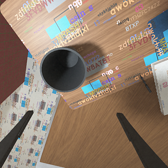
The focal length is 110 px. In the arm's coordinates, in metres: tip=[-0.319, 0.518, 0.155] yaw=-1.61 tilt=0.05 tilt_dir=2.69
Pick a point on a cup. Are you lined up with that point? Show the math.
Cup: pixel (63, 69)
Going straight down, the gripper lands at: (75, 85)
Offset right in the image ≈ -0.032 m
Offset up in the image ≈ 0.004 m
Image right, in the arm's axes = (cos(yaw), sin(yaw)) = (cos(-1.61), sin(-1.61)) = (-0.039, -0.999)
Image up, in the arm's axes = (-sin(yaw), cos(yaw)) = (0.999, -0.039)
Move = offset right * image right + offset up * image up = -0.032 * (-0.039, -0.999) + 0.004 * (0.999, -0.039) = (0.005, 0.032) m
Target = tip + move = (-0.319, 0.518) + (0.005, 0.032) = (-0.314, 0.550) m
Length of the move = sqrt(0.005^2 + 0.032^2) = 0.032 m
Lined up (within 0.02 m)? 0.032 >= 0.02, so no
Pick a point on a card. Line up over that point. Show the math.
Card: pixel (166, 31)
Going straight down, the gripper lands at: (75, 85)
Offset right in the image ≈ 0.190 m
Offset up in the image ≈ 0.088 m
Image right, in the arm's axes = (cos(yaw), sin(yaw)) = (cos(-1.61), sin(-1.61)) = (-0.039, -0.999)
Image up, in the arm's axes = (-sin(yaw), cos(yaw)) = (0.999, -0.039)
Move = offset right * image right + offset up * image up = 0.190 * (-0.039, -0.999) + 0.088 * (0.999, -0.039) = (0.081, -0.193) m
Target = tip + move = (-0.319, 0.518) + (0.081, -0.193) = (-0.238, 0.325) m
Length of the move = sqrt(0.081^2 + (-0.193)^2) = 0.209 m
Lined up before the move (within 0.02 m)? 0.209 >= 0.02, so no
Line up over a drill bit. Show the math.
Drill bit: pixel (145, 84)
Going straight down, the gripper lands at: (75, 85)
Offset right in the image ≈ 0.183 m
Offset up in the image ≈ -0.039 m
Image right, in the arm's axes = (cos(yaw), sin(yaw)) = (cos(-1.61), sin(-1.61)) = (-0.039, -0.999)
Image up, in the arm's axes = (-sin(yaw), cos(yaw)) = (0.999, -0.039)
Move = offset right * image right + offset up * image up = 0.183 * (-0.039, -0.999) + (-0.039) * (0.999, -0.039) = (-0.046, -0.181) m
Target = tip + move = (-0.319, 0.518) + (-0.046, -0.181) = (-0.365, 0.337) m
Length of the move = sqrt((-0.046)^2 + (-0.181)^2) = 0.187 m
Lined up before the move (within 0.02 m)? 0.187 >= 0.02, so no
